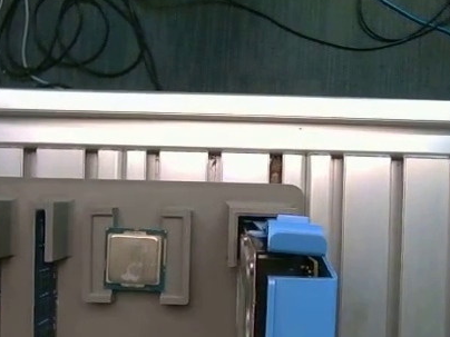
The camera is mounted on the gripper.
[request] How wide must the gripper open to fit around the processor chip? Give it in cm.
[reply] The width across the processor chip works out to 4 cm.
